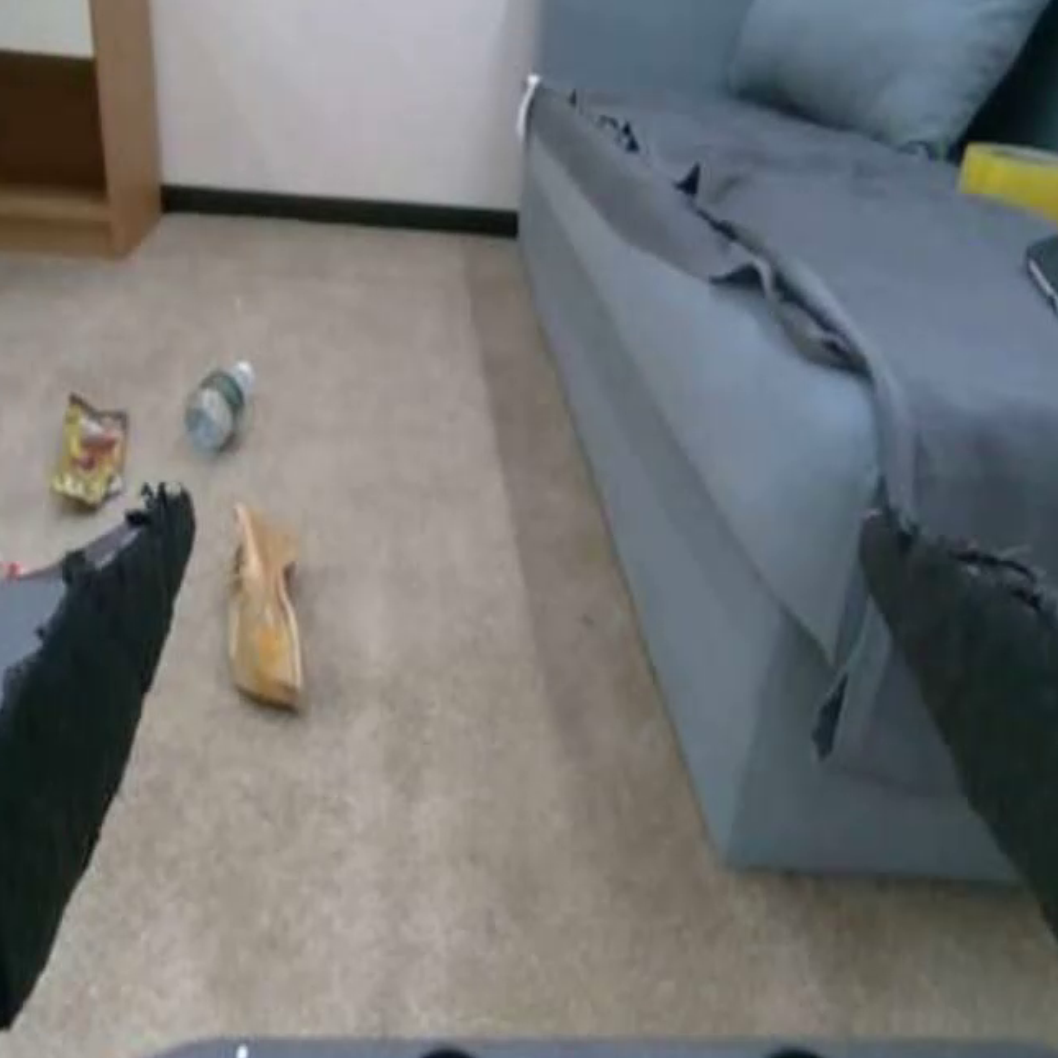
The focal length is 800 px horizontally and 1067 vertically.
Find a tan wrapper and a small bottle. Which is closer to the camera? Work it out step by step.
Tan wrapper: at (266, 609), depth ≈ 69.7 cm
Small bottle: at (222, 407), depth ≈ 99.3 cm
Comparison: 69.7 < 99.3
Closer to the camera: tan wrapper
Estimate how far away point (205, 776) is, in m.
0.627
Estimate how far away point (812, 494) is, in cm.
45.9
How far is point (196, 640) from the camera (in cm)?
74.6
